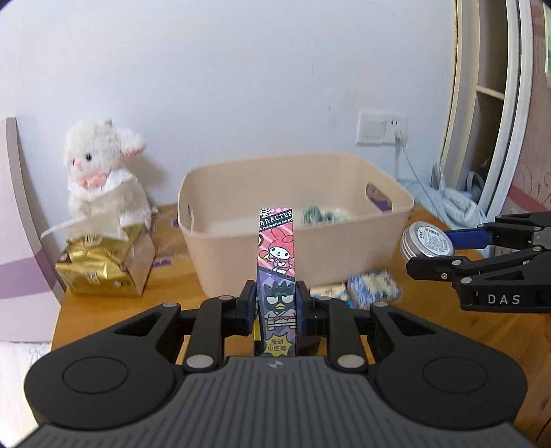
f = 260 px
Looking from the camera, how much further away is the point at (362, 170) than the point at (490, 226), in inches? A rough figure will do.
Answer: 10 inches
The point at (119, 379) is how far from the camera, in inches? A rough figure will do.
Answer: 2 inches
From where this photo was taken, how far away is the point at (105, 227), in inches? A rough figure will do.
Answer: 11 inches
How far off is the point at (350, 323) from whoever took this picture, in inches? A rough figure will do.
Answer: 3 inches
